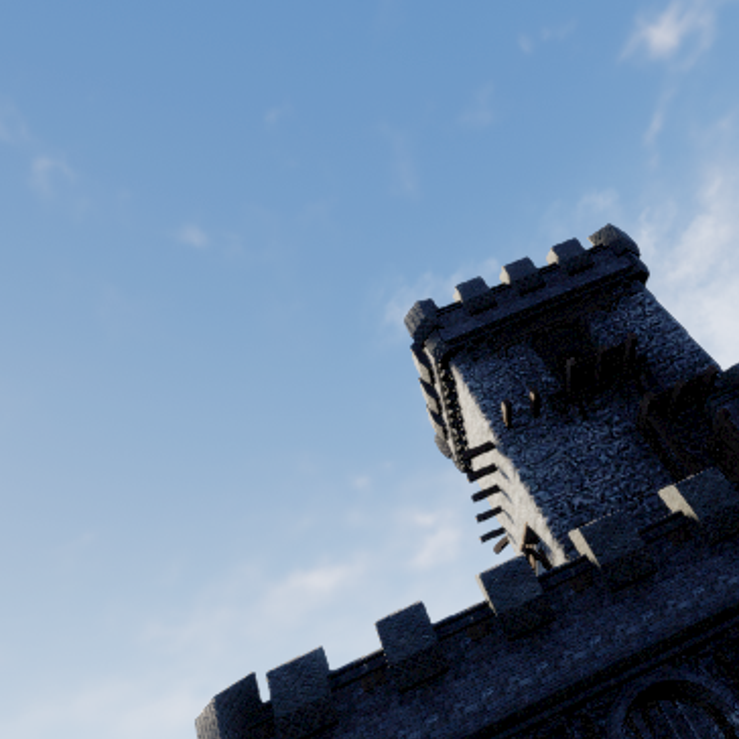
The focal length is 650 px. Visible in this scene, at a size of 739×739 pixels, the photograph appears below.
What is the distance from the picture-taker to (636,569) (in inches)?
630

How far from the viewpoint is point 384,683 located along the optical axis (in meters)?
16.1

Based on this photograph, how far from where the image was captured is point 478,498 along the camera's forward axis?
29.3 meters

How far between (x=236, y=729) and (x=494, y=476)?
659 inches

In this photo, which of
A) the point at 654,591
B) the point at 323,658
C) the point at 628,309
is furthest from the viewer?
the point at 628,309

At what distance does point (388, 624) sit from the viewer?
54.3 ft

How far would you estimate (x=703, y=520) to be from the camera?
1625 cm

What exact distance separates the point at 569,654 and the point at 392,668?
445cm

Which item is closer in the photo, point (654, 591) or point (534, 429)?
point (654, 591)

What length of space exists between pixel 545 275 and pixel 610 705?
66.7ft

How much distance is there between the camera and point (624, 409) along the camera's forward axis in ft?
83.3

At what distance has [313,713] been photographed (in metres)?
15.7

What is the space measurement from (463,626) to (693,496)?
282 inches

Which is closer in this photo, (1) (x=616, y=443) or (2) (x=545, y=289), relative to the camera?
(1) (x=616, y=443)

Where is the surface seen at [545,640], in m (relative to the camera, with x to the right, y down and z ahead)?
(4.55, 6.96, 15.79)

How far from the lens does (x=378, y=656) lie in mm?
16674

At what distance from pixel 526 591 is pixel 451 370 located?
1452 centimetres

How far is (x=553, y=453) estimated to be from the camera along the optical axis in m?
24.9

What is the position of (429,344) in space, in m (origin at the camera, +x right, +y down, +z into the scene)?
(2.94, -1.06, 29.83)

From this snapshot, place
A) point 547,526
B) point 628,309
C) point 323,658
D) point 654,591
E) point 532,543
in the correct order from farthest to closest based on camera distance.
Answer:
1. point 628,309
2. point 532,543
3. point 547,526
4. point 323,658
5. point 654,591

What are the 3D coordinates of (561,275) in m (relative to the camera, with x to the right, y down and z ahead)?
(9.28, -4.39, 30.33)

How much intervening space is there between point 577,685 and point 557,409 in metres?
12.7

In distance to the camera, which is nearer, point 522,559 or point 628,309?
point 522,559
